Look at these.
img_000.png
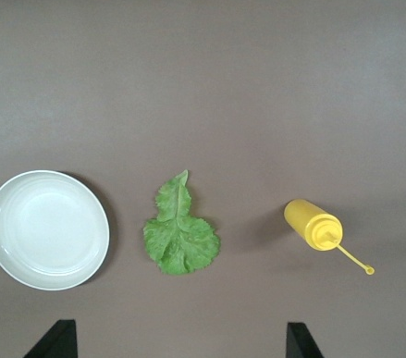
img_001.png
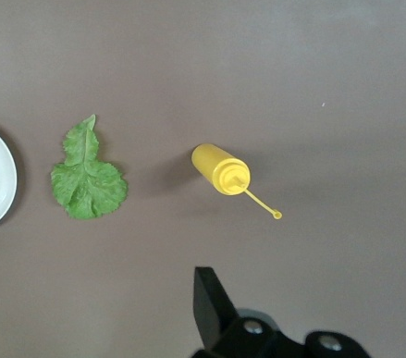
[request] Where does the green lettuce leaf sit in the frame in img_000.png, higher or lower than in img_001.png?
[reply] Lower.
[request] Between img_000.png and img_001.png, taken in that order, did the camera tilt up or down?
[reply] Down.
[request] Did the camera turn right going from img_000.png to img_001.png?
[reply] Yes.
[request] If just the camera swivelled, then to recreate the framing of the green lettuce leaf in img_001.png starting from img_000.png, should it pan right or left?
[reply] Right.
